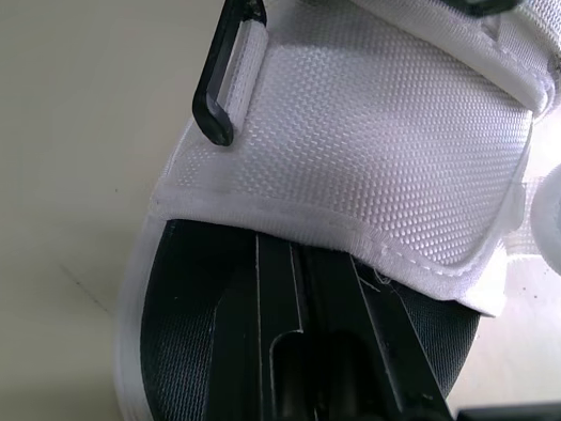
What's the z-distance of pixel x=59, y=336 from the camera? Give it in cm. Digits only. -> 12.0
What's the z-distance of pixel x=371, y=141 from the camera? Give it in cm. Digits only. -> 8.5
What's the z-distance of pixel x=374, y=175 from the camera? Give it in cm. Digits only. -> 8.2
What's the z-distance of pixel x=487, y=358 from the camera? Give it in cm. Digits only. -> 17.7
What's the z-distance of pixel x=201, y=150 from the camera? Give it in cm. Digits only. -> 9.3
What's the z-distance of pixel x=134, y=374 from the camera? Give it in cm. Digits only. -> 10.6
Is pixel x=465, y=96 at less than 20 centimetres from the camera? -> yes
